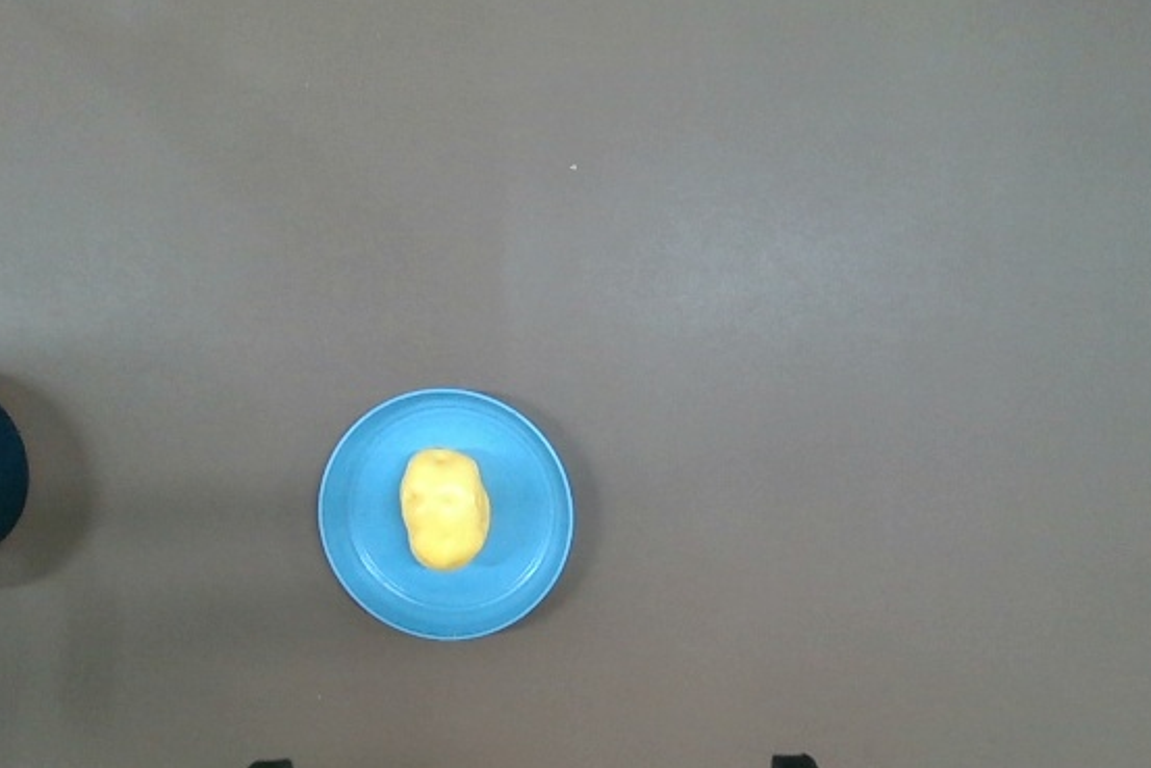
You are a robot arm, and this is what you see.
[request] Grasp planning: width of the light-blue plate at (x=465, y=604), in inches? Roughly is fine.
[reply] 8
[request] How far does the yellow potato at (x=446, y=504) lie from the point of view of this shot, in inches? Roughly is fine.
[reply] 23
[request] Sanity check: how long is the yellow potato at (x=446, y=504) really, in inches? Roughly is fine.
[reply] 4
